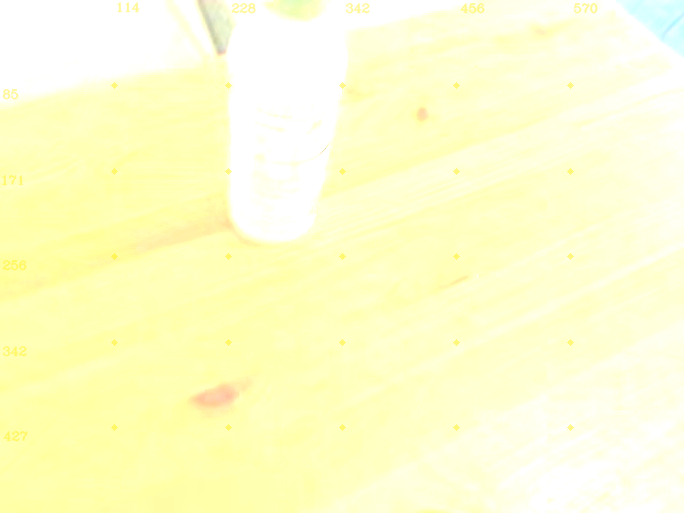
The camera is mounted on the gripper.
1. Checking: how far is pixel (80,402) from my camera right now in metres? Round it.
0.38 meters.
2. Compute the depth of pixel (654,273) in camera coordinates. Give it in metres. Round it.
0.50 meters.
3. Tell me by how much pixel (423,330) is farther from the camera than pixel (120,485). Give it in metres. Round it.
0.08 meters.
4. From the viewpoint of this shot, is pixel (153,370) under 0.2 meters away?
No.
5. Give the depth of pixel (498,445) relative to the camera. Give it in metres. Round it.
0.40 meters.
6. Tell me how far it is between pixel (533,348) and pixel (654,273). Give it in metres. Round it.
0.13 meters.
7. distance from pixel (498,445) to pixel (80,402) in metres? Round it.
0.25 meters.
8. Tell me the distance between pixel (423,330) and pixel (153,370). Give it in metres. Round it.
0.17 meters.
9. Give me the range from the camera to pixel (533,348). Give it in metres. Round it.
0.45 meters.
